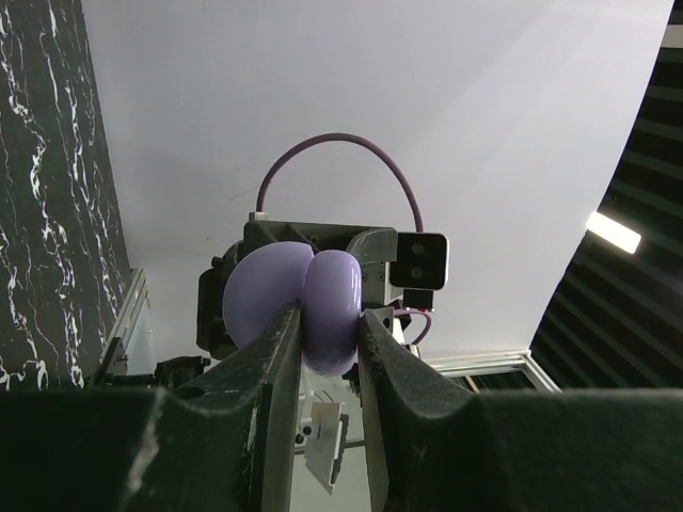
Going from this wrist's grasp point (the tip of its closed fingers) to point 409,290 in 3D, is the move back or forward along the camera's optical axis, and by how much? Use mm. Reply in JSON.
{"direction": "forward", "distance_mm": 178}

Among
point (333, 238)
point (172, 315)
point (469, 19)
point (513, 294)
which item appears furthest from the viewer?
point (513, 294)

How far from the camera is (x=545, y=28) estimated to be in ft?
2.27

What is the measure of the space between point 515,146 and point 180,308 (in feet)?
2.38

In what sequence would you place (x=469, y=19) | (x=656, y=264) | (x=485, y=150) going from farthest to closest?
1. (x=656, y=264)
2. (x=485, y=150)
3. (x=469, y=19)

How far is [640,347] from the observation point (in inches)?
79.14

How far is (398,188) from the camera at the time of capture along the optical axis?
0.79 metres

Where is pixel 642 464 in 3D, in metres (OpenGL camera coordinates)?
(0.023, -0.015, -0.030)

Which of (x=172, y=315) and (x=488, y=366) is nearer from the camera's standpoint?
(x=172, y=315)

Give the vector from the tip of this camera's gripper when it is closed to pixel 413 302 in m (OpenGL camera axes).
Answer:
(0.063, -0.014, -0.170)

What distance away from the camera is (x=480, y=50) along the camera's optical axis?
69.1 centimetres

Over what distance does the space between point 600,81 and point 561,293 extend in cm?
203.4

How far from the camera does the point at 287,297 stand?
0.15m

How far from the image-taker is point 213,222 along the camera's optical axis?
76.3 cm

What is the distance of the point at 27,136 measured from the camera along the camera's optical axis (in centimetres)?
39.2

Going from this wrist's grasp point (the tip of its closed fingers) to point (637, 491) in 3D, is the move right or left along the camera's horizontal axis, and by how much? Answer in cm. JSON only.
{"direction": "right", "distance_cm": 2.3}

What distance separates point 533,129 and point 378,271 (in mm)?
645

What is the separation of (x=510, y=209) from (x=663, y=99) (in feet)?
5.58

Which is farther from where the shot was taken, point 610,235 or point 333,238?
point 610,235

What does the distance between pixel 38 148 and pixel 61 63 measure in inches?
5.09

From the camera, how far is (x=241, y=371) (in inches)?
3.37

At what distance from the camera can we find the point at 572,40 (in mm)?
708

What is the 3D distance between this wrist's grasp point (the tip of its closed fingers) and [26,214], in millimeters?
377

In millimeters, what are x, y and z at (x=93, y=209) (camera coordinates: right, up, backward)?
(-323, 66, -558)

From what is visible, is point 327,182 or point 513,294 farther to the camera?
point 513,294

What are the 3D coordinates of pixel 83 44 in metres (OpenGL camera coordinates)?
(-0.330, 0.283, -0.545)

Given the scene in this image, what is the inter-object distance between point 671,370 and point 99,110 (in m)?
2.36
